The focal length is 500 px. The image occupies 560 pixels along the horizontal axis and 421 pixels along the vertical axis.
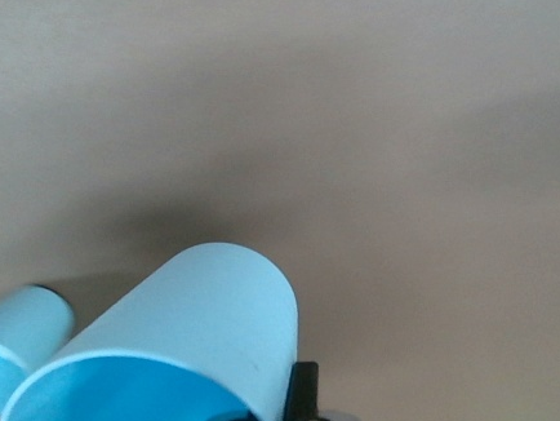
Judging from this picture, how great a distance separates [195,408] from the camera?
0.196 m

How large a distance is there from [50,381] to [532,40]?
33.5cm

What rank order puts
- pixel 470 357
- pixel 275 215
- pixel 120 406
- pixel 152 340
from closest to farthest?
pixel 152 340 < pixel 120 406 < pixel 275 215 < pixel 470 357

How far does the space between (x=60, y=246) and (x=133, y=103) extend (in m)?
0.147

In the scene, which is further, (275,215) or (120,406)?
(275,215)

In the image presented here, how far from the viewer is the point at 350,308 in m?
0.430

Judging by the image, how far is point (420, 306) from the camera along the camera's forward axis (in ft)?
1.381

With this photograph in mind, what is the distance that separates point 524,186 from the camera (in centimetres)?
36.4

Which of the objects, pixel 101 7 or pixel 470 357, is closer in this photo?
pixel 101 7

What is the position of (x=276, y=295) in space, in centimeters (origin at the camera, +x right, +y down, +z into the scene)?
(-0.1, 3.0, 18.0)

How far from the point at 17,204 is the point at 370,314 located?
0.309 meters

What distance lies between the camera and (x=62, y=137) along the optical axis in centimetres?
39.8

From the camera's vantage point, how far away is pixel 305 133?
0.371 metres

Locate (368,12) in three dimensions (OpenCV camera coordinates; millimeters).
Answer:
(60, -133, 329)

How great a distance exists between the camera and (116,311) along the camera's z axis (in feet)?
0.488

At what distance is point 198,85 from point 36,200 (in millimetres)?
172

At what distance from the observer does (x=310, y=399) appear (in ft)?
0.440

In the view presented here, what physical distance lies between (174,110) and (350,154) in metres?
0.134

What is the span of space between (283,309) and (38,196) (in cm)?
31.8

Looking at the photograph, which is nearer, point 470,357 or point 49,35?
point 49,35

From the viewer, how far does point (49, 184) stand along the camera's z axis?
1.366 feet

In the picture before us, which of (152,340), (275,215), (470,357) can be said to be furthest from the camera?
(470,357)

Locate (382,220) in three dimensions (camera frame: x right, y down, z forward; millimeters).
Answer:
(82, 8, 392)
